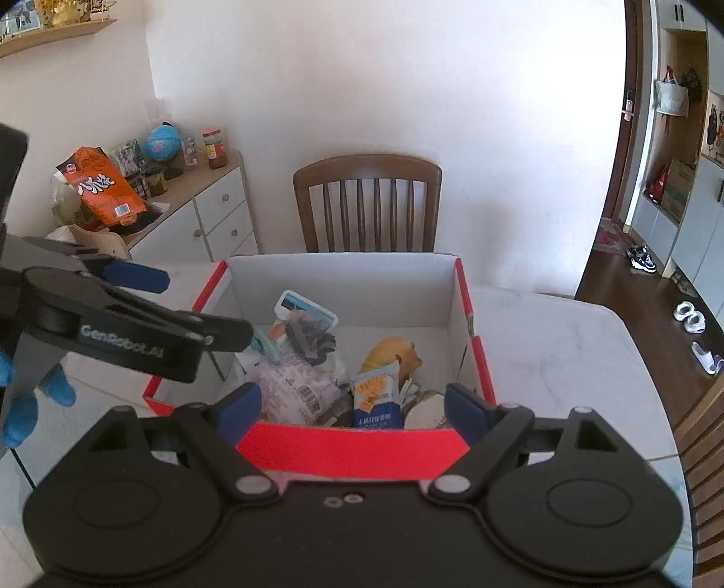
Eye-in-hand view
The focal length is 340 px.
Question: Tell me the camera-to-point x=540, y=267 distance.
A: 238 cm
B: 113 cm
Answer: B: 113 cm

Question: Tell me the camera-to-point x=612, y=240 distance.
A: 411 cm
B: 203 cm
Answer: B: 203 cm

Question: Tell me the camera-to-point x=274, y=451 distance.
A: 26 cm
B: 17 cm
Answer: A: 26 cm

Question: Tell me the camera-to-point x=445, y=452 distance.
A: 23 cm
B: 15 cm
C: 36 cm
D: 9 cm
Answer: A: 23 cm

